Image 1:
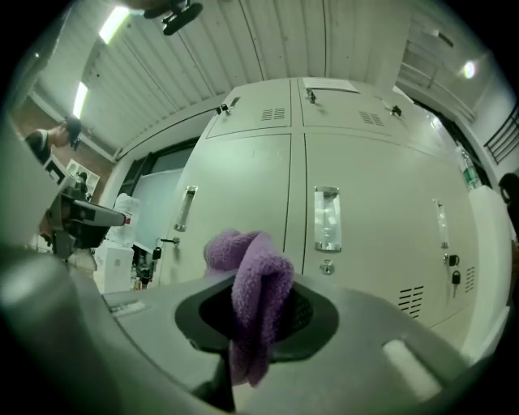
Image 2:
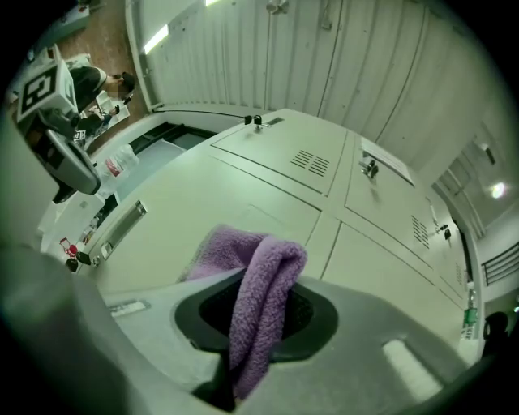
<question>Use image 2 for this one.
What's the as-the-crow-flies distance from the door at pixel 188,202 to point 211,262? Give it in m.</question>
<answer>They're about 0.091 m apart.</answer>
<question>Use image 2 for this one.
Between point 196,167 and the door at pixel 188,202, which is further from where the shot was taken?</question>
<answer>That would be point 196,167.</answer>
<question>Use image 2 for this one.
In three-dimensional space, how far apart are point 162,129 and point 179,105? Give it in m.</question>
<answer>0.811 m</answer>
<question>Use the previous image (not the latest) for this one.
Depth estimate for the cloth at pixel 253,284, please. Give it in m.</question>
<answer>That's 0.064 m.</answer>
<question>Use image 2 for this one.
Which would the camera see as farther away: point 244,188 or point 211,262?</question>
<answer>Point 244,188, I'd say.</answer>
